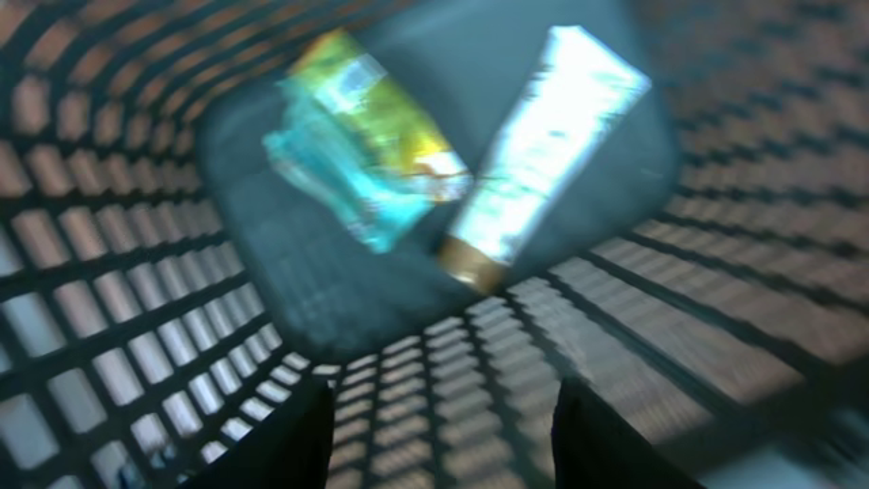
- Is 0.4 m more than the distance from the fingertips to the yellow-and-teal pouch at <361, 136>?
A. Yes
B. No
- A
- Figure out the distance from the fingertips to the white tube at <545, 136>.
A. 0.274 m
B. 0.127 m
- A
